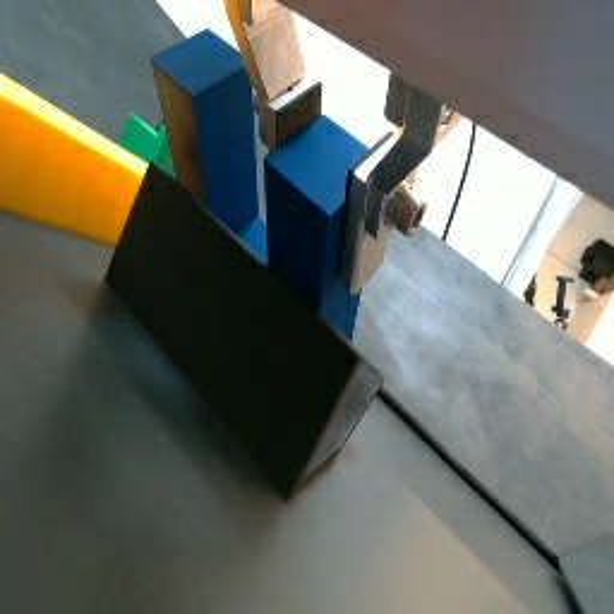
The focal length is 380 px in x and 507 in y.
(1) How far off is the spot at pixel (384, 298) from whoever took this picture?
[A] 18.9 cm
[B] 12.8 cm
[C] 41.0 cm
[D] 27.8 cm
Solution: [C]
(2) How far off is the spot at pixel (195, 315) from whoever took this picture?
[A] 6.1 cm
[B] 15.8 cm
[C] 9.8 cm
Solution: [B]
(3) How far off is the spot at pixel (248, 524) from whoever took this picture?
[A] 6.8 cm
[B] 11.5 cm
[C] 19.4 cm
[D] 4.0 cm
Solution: [B]
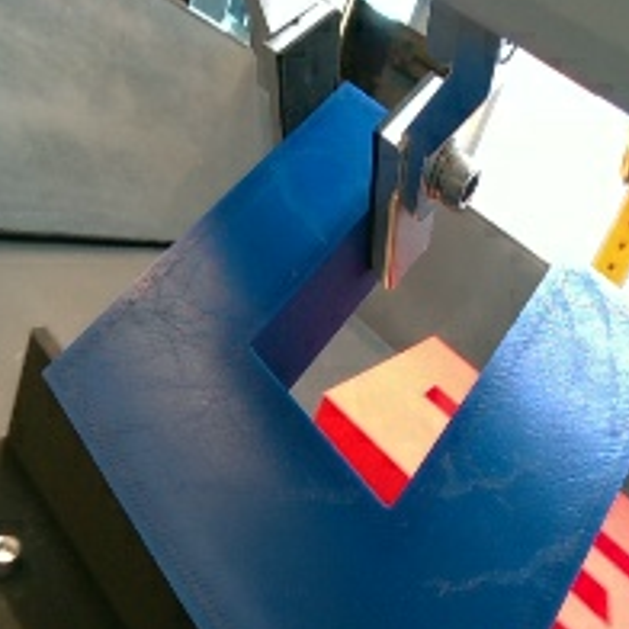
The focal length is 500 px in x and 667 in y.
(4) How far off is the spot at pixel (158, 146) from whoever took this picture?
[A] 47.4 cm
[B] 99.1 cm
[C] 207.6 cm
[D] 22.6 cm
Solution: [A]
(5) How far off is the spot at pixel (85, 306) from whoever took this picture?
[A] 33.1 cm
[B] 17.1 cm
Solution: [A]
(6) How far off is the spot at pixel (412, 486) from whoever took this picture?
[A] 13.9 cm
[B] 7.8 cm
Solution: [A]
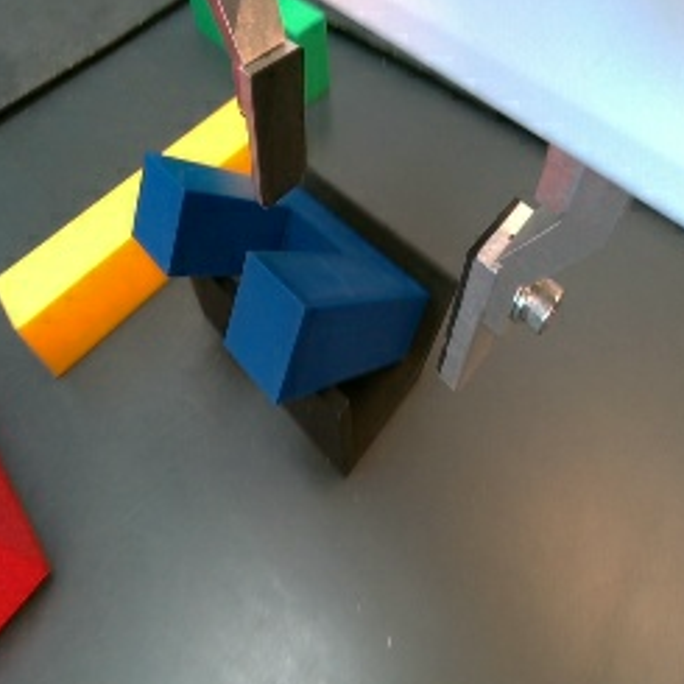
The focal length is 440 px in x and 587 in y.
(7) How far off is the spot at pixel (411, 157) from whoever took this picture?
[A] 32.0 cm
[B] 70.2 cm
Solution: [A]
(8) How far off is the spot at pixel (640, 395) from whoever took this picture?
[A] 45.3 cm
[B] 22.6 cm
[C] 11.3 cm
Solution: [B]
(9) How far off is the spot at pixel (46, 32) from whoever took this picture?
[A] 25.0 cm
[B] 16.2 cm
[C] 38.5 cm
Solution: [C]
